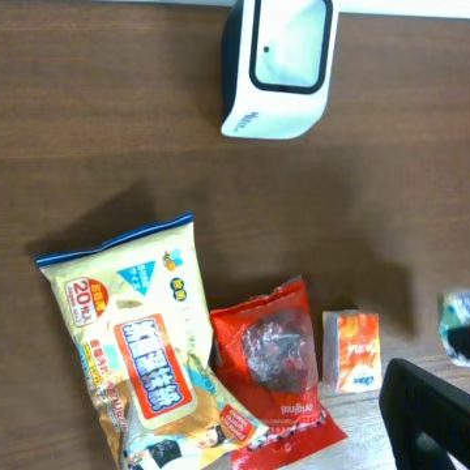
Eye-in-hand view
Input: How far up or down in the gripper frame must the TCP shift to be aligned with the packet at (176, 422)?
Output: 21.2 cm down
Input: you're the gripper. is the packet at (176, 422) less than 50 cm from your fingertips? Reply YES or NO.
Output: YES
